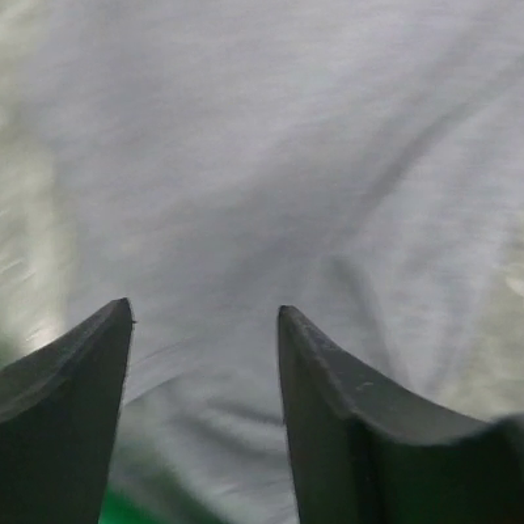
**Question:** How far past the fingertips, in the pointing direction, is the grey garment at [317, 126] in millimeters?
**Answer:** 150 millimetres

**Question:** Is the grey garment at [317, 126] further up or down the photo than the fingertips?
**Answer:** up

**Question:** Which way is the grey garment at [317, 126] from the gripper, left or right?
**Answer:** right

